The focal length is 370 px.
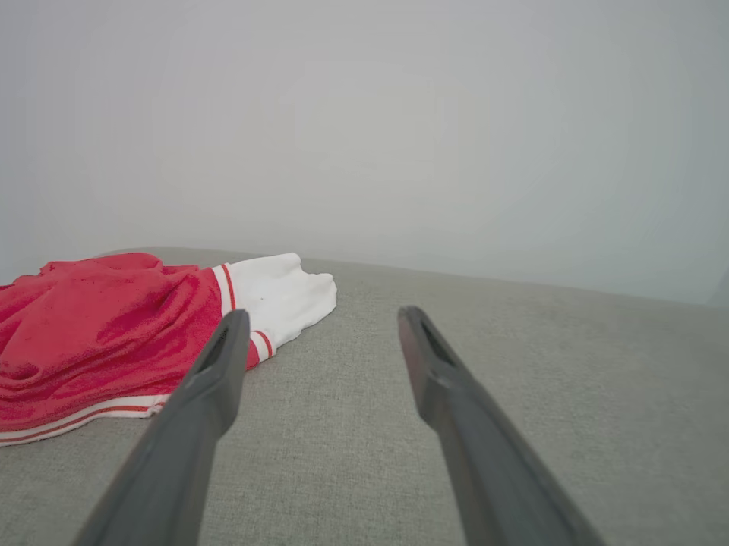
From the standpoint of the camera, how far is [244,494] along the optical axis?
207mm

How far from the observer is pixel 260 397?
26.1 cm

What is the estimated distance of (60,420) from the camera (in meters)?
0.21

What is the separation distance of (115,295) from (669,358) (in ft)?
1.44

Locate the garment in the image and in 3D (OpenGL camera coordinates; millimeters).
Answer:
[55, 341], at (-181, -41, -199)

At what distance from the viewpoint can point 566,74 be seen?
21.28 inches

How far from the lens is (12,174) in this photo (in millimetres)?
532

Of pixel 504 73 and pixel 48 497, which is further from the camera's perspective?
pixel 504 73

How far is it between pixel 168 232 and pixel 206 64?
273 mm

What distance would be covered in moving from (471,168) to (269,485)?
0.52 metres

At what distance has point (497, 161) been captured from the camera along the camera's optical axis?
588 millimetres

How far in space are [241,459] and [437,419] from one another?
0.19m

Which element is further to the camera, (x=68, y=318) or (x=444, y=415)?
(x=68, y=318)

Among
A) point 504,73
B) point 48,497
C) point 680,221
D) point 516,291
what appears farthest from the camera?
point 680,221

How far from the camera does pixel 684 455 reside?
252mm

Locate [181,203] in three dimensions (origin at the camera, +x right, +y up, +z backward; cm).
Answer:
(-30.0, 11.3, -57.6)

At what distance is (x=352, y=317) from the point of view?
35.3 cm

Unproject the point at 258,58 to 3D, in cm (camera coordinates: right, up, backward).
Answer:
(-14.8, 30.2, -49.6)
